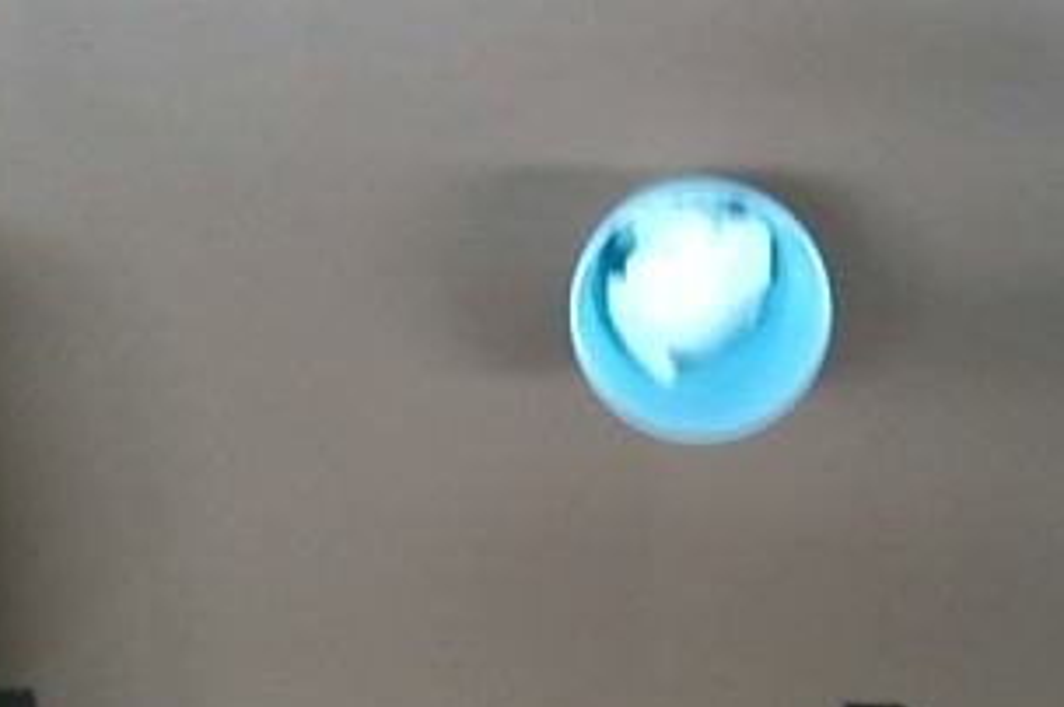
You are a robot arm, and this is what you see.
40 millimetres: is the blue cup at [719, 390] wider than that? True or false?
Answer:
True
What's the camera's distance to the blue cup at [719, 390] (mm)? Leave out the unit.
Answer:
436
